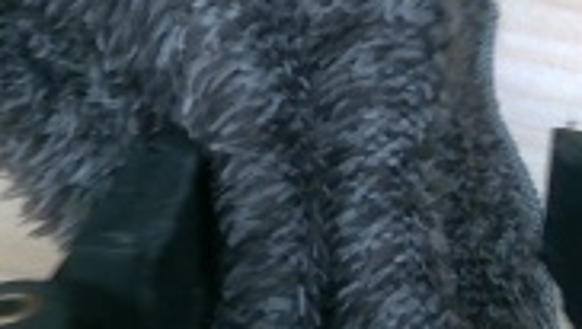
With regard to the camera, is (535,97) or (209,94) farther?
(535,97)

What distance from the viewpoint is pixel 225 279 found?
9.4cm

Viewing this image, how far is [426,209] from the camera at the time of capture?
97mm

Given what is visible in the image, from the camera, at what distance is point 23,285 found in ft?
0.224

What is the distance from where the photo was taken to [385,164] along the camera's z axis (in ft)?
0.316

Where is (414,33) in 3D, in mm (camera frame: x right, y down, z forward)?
(19, -20, 103)

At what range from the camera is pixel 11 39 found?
9.8 cm

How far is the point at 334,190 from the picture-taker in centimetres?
9.7

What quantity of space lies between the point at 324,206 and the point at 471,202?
0.033 metres

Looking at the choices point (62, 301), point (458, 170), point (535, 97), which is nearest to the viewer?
point (62, 301)

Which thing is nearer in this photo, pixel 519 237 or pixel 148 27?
pixel 148 27

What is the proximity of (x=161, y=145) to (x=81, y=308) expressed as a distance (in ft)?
0.103

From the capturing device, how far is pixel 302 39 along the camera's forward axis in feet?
0.336

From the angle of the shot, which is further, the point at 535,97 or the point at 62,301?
the point at 535,97

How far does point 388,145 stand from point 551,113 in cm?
7.8

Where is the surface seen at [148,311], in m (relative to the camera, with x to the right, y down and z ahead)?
(-0.014, 0.014, 0.068)

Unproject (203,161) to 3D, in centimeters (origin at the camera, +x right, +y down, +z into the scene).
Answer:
(-1.1, -0.1, 9.2)

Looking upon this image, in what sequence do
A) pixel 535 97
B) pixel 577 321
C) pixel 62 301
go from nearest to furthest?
pixel 62 301 → pixel 577 321 → pixel 535 97

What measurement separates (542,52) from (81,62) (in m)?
0.111

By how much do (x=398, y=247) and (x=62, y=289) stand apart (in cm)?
4.5

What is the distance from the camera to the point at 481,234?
11.5 centimetres

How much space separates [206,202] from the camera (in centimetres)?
9.2

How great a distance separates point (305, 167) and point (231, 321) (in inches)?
0.90
